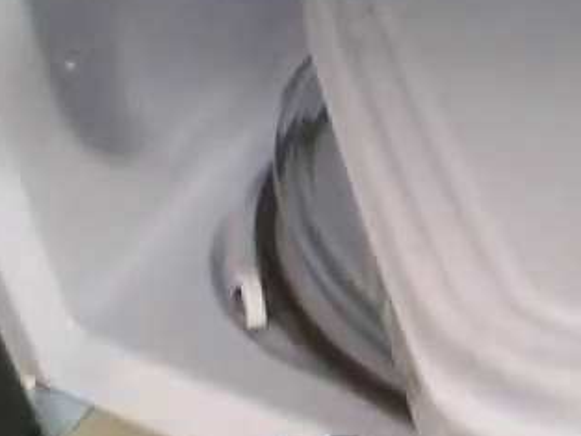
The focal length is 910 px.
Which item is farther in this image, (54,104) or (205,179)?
(205,179)

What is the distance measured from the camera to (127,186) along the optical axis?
244 mm

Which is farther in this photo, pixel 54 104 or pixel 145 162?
pixel 145 162

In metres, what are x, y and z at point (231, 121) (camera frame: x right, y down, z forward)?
(-0.018, -0.029, 0.282)

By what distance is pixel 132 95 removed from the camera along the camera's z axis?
0.25 m

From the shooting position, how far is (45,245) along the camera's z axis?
0.22m

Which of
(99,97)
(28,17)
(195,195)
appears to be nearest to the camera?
(28,17)

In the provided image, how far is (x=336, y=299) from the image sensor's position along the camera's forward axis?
225mm

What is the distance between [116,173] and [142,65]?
35mm

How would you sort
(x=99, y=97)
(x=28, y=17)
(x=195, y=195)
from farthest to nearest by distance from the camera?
(x=195, y=195)
(x=99, y=97)
(x=28, y=17)

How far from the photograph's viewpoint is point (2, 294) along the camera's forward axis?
0.22 m

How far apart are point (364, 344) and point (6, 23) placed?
10.5cm

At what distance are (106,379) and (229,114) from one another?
0.09 meters

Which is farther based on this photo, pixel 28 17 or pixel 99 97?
pixel 99 97

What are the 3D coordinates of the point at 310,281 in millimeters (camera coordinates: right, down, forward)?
(5, 16, 232)

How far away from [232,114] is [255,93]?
0.01 meters

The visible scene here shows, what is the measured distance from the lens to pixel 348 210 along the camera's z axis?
9.91 inches

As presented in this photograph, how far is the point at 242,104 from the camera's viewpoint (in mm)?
288

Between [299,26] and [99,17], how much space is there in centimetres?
10.4

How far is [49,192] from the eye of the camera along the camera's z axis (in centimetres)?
21.3

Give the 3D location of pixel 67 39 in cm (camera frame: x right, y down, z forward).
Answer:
(-5.2, -4.1, 21.7)

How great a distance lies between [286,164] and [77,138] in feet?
0.22

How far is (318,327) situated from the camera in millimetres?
223
